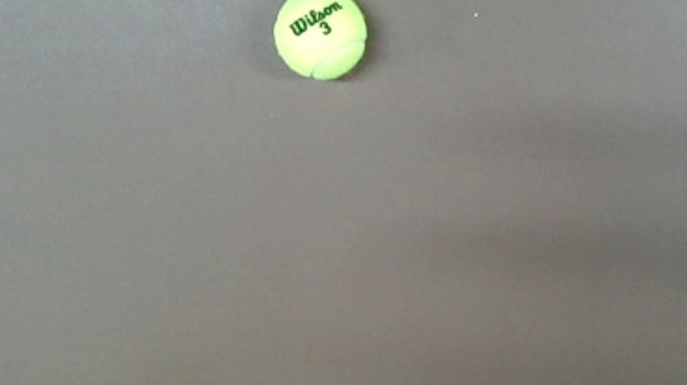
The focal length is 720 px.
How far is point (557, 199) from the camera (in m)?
0.613
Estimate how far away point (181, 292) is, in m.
0.621
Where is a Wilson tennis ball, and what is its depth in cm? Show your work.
Position in the image: (319, 34)
Edge pixels: (272, 34), (367, 34)
Apparent size = 367 - 272 = 95 px
Real size ≈ 7.0 cm
Depth = focal length × real size / apparent size = 720 × 7.0 / 95 = 53.1 cm
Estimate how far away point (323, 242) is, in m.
0.615
